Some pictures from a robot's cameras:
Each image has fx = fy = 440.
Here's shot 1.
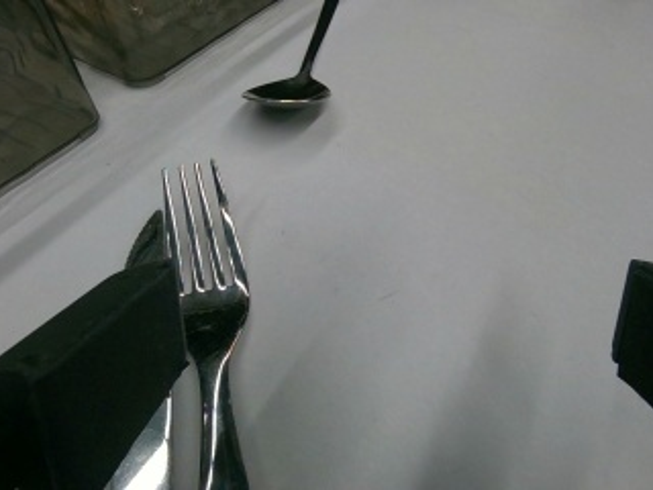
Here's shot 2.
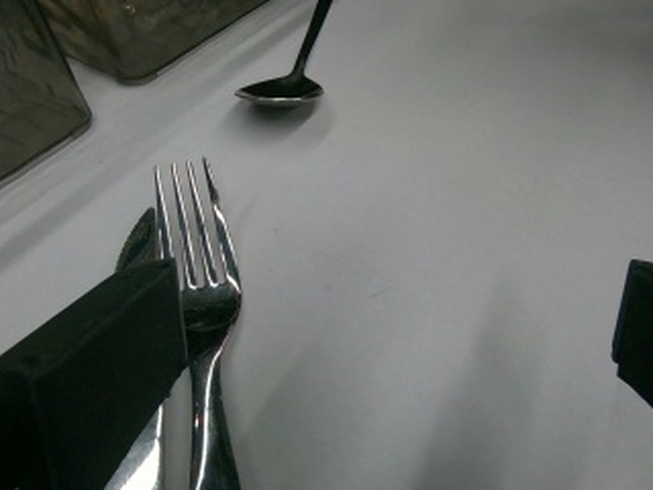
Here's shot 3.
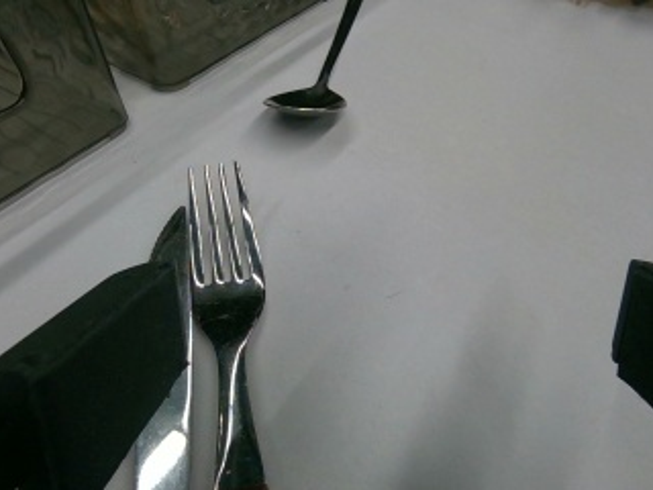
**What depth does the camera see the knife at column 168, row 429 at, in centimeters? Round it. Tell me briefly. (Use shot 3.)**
Somewhere near 12 cm.

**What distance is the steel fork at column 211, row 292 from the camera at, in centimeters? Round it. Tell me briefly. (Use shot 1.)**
Somewhere near 14 cm.

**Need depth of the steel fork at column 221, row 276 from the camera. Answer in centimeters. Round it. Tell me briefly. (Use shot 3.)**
15 cm from the camera.

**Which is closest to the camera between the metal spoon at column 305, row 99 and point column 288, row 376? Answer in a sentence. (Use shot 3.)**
That's point column 288, row 376.

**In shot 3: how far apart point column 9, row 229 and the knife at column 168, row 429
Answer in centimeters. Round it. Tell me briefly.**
Just about 10 cm.

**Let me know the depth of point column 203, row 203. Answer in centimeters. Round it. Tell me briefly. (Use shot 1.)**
16 cm from the camera.

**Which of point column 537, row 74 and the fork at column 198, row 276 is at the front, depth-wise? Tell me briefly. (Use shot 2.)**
Closer: the fork at column 198, row 276

